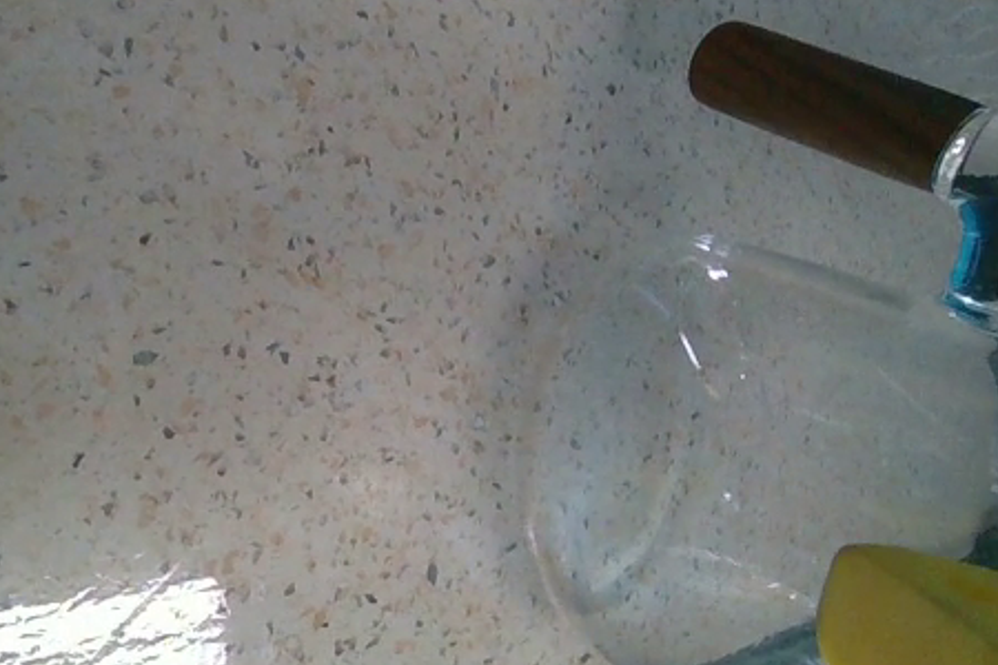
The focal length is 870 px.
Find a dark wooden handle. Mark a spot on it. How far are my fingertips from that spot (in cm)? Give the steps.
Where the fingertips would meet: at (388, 588), depth ≈ 9.3 cm
Dark wooden handle: at (861, 116), depth ≈ 18.4 cm
Ahead = object depth - fingertip depth = 18.4 - 9.3 = 9.1 cm
Right of the fingertips ≈ 10.3 cm
Down from the fingertips ≈ -6.8 cm
Total distance = sqrt(ahead^2 + right^2 + down^2) = sqrt(9.1^2 + 10.3^2 + (-6.8)^2) = 15.3 cm
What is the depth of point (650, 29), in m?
0.25
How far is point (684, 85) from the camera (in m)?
0.27
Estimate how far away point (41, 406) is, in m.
0.13
